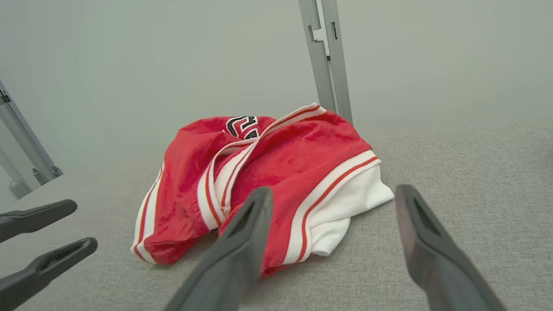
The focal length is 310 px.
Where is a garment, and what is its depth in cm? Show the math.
Position in the image: (273, 165)
Endpoints: (138, 210), (381, 177)
Size in the image = sqrt((381 - 138)^2 + (210 - 177)^2) = 245 px
True size ≈ 23.4 cm
Distance from the camera = focal length * true size / size in the image = 310 * 23.4 / 245 = 29.6 cm
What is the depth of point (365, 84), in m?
0.727
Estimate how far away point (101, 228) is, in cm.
36.4
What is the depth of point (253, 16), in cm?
70.2
